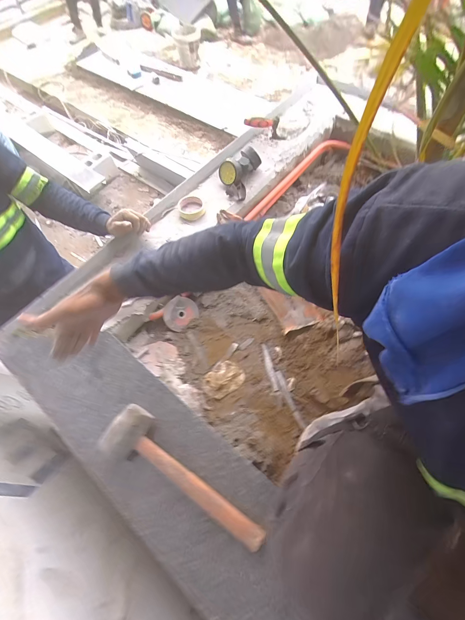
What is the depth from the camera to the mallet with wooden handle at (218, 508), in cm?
49.9
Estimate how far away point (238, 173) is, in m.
0.850
